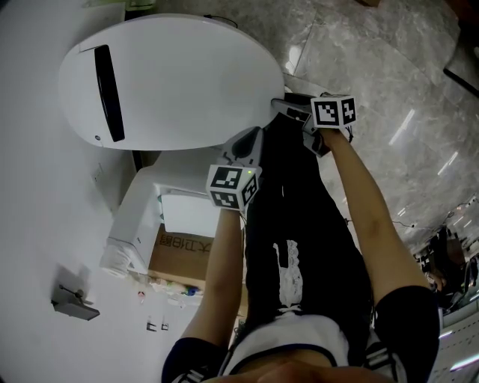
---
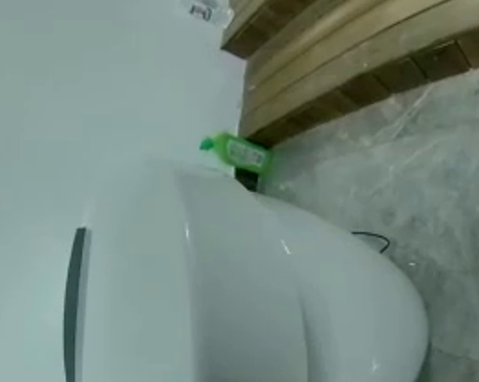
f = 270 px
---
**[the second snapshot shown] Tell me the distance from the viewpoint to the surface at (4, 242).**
21.1 inches.

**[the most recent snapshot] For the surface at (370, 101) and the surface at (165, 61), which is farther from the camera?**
The surface at (165, 61).

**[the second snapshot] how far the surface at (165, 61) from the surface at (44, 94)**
14.4 inches.

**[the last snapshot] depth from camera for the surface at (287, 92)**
29.8 inches.

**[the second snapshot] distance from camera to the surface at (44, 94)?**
25.9 inches.

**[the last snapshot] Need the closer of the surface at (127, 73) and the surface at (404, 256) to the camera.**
The surface at (404, 256).

